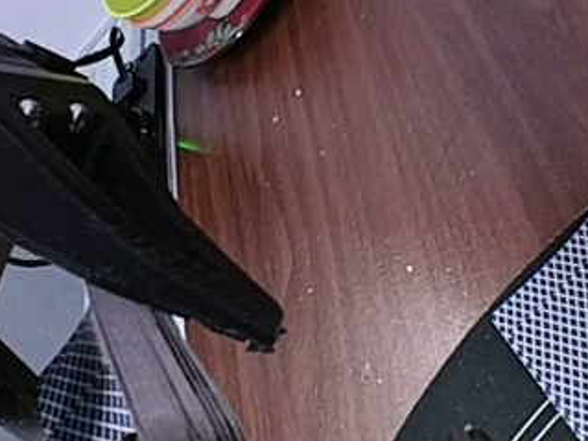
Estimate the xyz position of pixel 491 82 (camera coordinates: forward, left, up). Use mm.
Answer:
(270, -90, 61)

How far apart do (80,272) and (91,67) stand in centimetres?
56.6

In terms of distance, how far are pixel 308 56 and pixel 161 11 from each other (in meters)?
0.103

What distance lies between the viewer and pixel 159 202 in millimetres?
135

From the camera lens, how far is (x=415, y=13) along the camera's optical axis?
12.39 inches

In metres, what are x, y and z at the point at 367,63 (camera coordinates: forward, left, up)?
(0.332, -0.040, 0.085)

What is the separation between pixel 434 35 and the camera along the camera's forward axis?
0.992 feet

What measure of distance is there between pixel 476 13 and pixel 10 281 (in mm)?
551

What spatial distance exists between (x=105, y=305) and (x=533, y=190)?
0.625 feet

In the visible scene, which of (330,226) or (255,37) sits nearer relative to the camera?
(330,226)

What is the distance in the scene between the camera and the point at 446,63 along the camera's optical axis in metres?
0.292

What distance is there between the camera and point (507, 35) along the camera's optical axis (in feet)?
0.882

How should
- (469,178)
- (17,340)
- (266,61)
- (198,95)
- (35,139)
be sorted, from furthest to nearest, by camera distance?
(17,340) → (198,95) → (266,61) → (469,178) → (35,139)

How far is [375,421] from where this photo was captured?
0.885 ft

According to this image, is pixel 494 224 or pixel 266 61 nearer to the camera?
pixel 494 224

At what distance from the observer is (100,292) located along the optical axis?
0.108m

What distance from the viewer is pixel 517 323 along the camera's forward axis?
23.0 centimetres

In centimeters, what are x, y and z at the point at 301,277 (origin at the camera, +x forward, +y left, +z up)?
(32.7, -0.4, -3.0)

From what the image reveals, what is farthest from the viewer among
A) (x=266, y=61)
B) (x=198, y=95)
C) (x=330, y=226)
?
(x=198, y=95)

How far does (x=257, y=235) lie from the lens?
36.1 cm

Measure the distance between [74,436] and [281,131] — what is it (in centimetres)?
26.6

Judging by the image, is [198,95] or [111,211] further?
[198,95]
